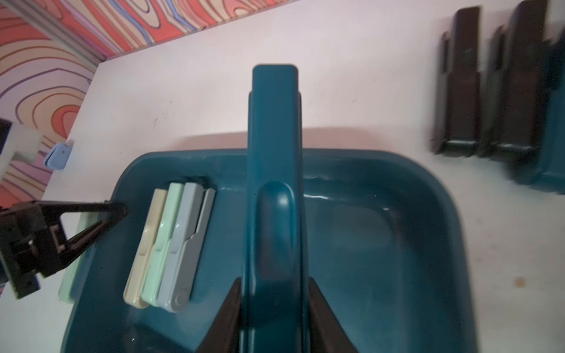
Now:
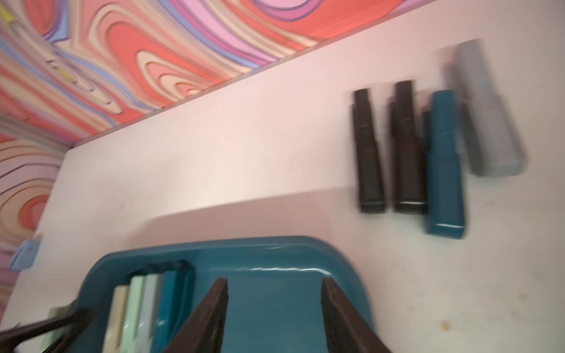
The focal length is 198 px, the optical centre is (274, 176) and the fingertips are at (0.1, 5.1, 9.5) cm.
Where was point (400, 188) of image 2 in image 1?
[503, 128]
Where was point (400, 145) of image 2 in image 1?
[513, 78]
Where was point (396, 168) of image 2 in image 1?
[498, 106]
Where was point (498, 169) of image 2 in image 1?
out of view
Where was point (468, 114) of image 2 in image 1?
out of view
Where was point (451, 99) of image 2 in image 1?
out of view
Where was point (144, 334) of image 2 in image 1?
[180, 235]
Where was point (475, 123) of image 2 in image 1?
out of view
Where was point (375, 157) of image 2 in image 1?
[474, 90]
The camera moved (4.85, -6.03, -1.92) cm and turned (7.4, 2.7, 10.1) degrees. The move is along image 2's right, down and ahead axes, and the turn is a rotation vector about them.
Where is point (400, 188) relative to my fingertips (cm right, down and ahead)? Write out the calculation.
Same point in image 1: (503, 128)
Lens distortion: small
Without the rotation = (503, 128) rotated by (-7.4, -2.7, -10.1) degrees = (467, 121)
Disparity in x = 467 - 400 = 67 px
Pixels from centre = 467 - 274 = 193 px
Depth = (focal length * move right - pixels from centre * move ahead) / disparity = (198 * 4.85 - 193 * (-1.92)) / 67 = (960.3 - (-370.56)) / 67 = 1330.86 / 67 = 19.9 cm
Right of the camera ≈ 12.8 cm
Down from the camera ≈ 1.1 cm
From the fingertips = (right, down, depth) - fingertips = (12.8, 1.1, 19.9) - (0.1, 5.1, 9.5) = (12.7, -4.0, 10.4) cm
Is that point where the fingertips would close? no
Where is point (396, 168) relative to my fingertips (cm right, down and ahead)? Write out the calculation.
Same point in image 1: (498, 106)
Lens distortion: small
Without the rotation = (498, 106) rotated by (-7.4, -2.7, -10.1) degrees = (457, 103)
Disparity in y = 103 - 168 = -65 px
Pixels from centre = 103 - 176 = -73 px
Depth = (focal length * move down - pixels from centre * move ahead) / disparity = (198 * (-6.03) - (-73) * (-1.92)) / (-65) = (-1193.94 - 140.16) / (-65) = -1334.1 / (-65) = 20.5 cm
Right of the camera = (x - centre x) * depth / focal length = (396 - 274) * 20.5 / 198 = 12.6 cm
Down from the camera = (y - centre y) * depth / focal length = (168 - 176) * 20.5 / 198 = -0.8 cm
From the fingertips = (right, down, depth) - fingertips = (12.6, -0.8, 20.5) - (0.1, 5.1, 9.5) = (12.5, -5.9, 11.0) cm
Is that point where the fingertips would close? no
